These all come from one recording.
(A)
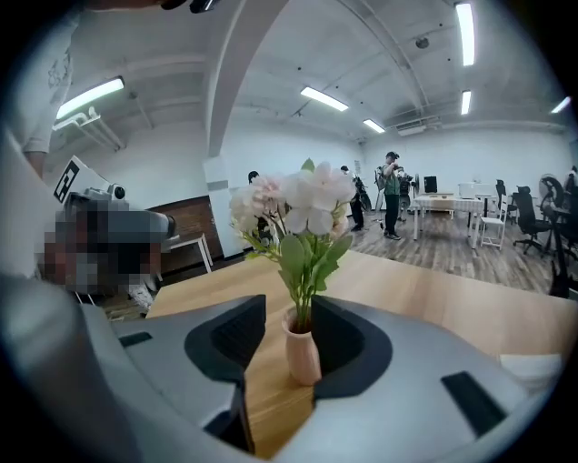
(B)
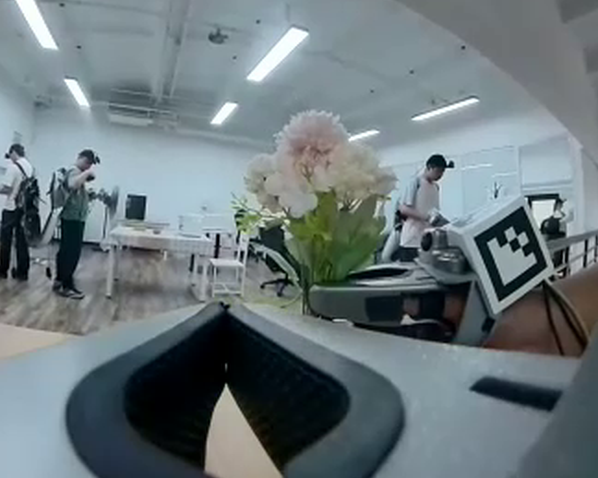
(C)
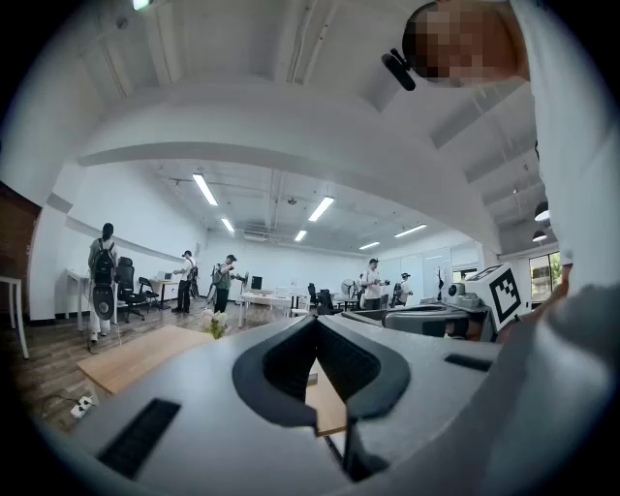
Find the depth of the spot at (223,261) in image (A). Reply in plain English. I'd estimate 2.65 m.
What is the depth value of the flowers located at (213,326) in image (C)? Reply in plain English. Depth: 0.56 m.
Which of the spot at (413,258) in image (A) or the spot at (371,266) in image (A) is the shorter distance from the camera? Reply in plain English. The spot at (371,266) in image (A) is in front.
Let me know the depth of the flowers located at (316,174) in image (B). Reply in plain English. 0.21 m from the camera.
